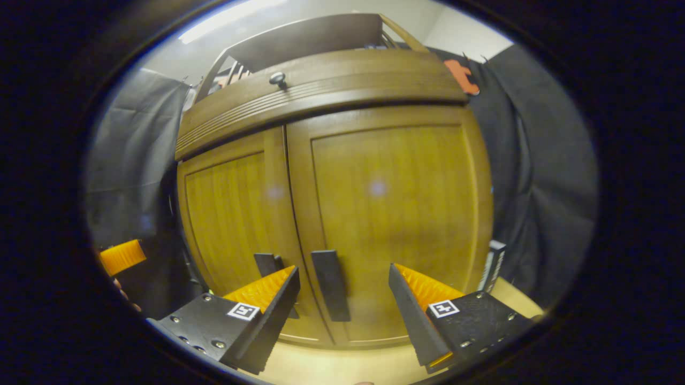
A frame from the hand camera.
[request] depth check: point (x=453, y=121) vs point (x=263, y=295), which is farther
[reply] Point (x=453, y=121)
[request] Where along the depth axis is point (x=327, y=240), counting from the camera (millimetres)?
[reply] 228 mm
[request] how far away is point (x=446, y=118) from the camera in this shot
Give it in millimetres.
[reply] 194 mm
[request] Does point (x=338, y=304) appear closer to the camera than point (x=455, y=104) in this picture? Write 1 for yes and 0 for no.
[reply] 0
